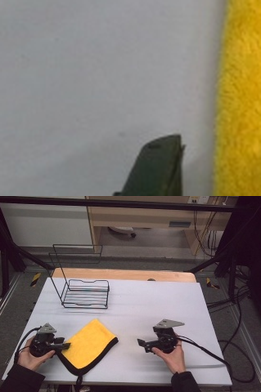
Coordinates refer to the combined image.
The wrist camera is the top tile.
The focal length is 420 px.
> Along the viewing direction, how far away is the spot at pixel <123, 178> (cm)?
12
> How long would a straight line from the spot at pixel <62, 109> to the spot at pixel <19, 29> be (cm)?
3
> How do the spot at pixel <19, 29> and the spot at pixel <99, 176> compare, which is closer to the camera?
spot at pixel <99, 176>
